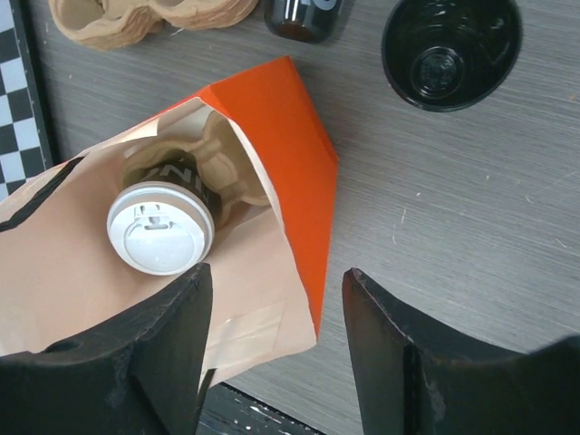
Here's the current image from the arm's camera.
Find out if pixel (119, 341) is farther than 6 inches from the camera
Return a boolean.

False

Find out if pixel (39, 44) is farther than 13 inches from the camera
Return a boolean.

True

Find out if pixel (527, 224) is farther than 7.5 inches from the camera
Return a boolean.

True

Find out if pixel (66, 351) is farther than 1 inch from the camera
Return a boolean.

True

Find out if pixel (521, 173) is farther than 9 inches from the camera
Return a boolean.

True

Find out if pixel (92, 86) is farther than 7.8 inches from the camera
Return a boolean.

True

